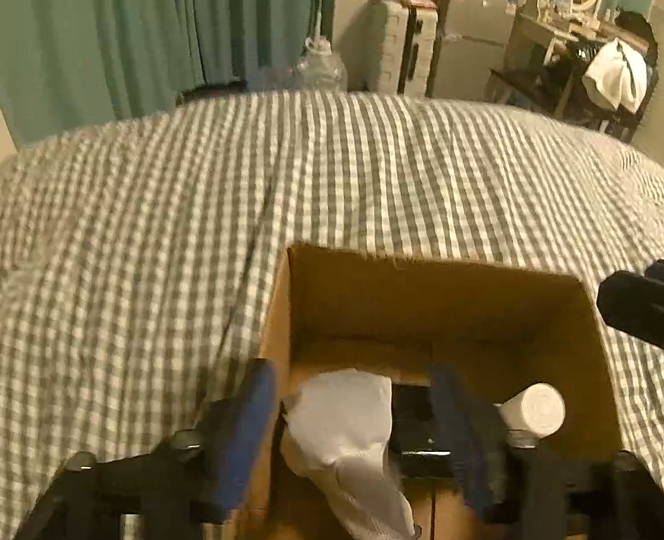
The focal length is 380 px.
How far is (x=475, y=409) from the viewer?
86 millimetres

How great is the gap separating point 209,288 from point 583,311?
0.332 m

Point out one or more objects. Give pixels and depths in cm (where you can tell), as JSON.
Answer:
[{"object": "white bottle", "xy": [534, 408]}, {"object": "open cardboard box", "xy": [586, 331], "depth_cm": 23.3}]

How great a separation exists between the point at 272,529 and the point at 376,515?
0.095 m

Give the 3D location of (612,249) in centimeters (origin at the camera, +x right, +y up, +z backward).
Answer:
(38.3, 2.8, -41.3)

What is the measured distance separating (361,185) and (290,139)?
0.134 m

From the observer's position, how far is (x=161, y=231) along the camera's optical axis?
1.280 ft

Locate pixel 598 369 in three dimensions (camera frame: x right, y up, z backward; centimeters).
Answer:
(19.0, -7.3, -21.4)

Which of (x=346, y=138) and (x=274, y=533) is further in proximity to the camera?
(x=346, y=138)

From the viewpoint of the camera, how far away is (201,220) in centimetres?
40.6

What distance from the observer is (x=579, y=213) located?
449 millimetres

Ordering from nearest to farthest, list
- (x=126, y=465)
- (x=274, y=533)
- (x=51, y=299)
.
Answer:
(x=126, y=465)
(x=274, y=533)
(x=51, y=299)

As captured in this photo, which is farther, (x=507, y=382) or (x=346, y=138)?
(x=346, y=138)

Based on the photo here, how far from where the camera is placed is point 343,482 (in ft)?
0.628

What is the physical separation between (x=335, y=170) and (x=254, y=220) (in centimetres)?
12.6

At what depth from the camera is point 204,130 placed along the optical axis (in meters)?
0.506

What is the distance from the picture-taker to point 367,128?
0.528 meters

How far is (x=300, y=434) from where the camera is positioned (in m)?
0.208
